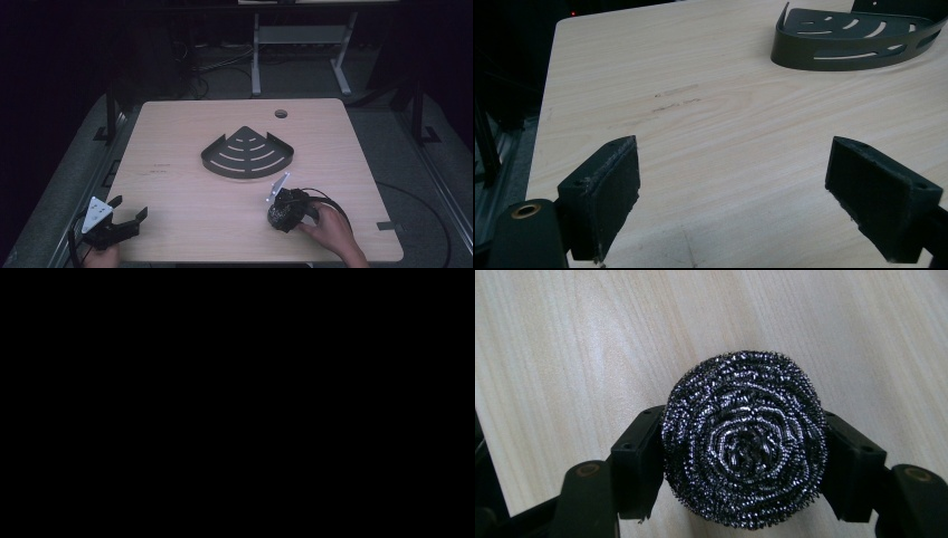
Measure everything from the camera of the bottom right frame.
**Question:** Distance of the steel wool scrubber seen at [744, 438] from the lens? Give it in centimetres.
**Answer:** 7.1 cm

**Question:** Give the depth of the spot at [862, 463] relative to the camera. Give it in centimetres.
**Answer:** 6.5 cm

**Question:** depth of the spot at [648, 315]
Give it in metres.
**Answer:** 0.114 m

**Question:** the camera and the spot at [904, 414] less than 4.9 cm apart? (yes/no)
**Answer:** no

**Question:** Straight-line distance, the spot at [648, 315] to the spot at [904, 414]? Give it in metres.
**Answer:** 0.127 m

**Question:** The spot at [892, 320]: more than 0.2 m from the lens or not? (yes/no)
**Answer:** no

